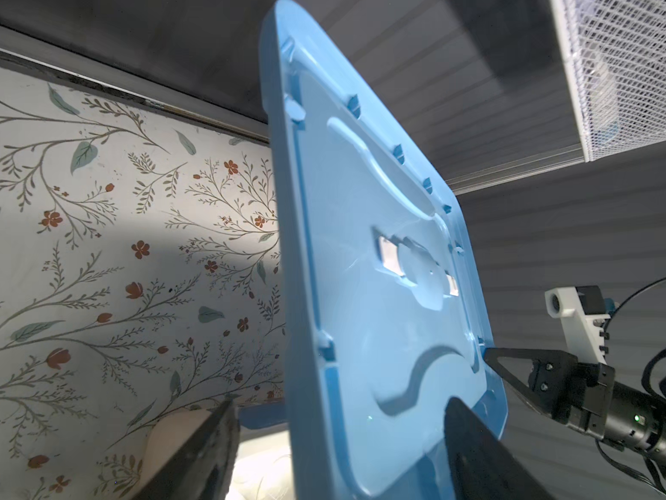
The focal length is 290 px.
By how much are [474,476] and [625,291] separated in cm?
78.6

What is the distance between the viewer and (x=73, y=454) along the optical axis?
0.255 meters

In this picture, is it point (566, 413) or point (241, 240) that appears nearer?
point (566, 413)

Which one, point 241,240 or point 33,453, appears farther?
point 241,240

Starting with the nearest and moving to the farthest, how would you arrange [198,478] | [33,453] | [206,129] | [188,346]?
[198,478]
[33,453]
[188,346]
[206,129]

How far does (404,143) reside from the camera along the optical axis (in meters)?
0.259

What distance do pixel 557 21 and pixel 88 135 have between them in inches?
14.73

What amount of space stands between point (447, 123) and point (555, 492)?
0.846 metres

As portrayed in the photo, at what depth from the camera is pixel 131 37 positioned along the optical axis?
0.292 metres

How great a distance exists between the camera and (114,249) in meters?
0.292

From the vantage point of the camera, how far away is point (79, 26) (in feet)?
0.913

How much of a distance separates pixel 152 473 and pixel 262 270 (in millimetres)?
227

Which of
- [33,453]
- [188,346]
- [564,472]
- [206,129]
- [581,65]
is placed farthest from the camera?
[564,472]

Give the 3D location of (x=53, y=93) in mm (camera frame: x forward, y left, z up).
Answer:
(271, 257, 134)

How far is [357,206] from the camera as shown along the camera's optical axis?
0.515ft

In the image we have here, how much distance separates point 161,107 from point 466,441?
0.411 metres

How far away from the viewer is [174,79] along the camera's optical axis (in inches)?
13.97

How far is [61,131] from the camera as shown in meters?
0.273

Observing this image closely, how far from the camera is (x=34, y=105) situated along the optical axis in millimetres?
261

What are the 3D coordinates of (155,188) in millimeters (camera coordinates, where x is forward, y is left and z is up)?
(323, 196, 64)

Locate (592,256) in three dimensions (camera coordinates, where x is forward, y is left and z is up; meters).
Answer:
(0.635, -0.586, -0.013)

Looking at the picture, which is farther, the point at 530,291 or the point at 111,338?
the point at 530,291

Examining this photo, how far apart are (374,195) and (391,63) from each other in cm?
25.0
